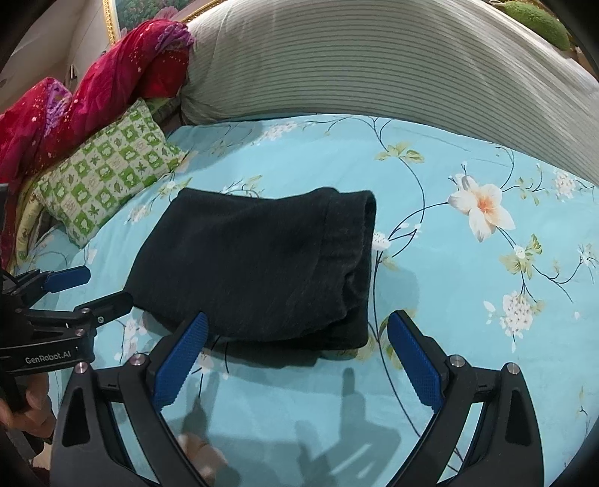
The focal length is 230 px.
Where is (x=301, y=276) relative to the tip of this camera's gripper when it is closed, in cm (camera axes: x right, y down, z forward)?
(0.1, -1.8, 1.8)

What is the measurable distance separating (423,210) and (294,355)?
0.21 metres

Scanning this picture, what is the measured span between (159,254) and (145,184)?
309mm

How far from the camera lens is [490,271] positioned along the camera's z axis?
17.7 centimetres

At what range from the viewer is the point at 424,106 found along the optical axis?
11.20 inches

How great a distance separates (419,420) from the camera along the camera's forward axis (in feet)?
0.38

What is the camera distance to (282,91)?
38.3cm

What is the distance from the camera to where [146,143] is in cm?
38.9

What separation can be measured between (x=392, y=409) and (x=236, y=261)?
0.17m

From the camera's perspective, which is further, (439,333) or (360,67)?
(360,67)

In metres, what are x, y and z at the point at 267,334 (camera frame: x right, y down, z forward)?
(-0.018, 0.053, 0.134)

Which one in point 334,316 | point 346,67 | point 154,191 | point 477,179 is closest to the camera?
point 334,316

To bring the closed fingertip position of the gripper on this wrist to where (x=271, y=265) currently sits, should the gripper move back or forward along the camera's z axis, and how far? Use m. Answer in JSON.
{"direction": "forward", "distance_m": 0.034}

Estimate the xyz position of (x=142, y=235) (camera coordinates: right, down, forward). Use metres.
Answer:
(-0.235, -0.019, 0.292)

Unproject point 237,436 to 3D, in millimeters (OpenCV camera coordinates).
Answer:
(-44, 139, 124)

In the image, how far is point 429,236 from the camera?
0.22 meters

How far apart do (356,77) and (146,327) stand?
0.47m

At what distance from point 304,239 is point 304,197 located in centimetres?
3.5

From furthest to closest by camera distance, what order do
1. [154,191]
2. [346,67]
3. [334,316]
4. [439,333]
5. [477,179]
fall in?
1. [154,191]
2. [346,67]
3. [477,179]
4. [439,333]
5. [334,316]

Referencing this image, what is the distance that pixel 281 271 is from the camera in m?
0.16

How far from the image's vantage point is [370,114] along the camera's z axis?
34.6 cm

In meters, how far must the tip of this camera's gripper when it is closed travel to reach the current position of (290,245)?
0.05

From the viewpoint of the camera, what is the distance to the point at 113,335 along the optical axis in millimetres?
187

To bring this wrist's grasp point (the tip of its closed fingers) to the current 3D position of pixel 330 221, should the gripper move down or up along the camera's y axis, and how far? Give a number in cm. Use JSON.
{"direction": "up", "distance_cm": 5.5}

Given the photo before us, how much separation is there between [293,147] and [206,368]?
326mm

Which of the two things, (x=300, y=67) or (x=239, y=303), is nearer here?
(x=239, y=303)

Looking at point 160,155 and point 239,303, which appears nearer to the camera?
point 239,303
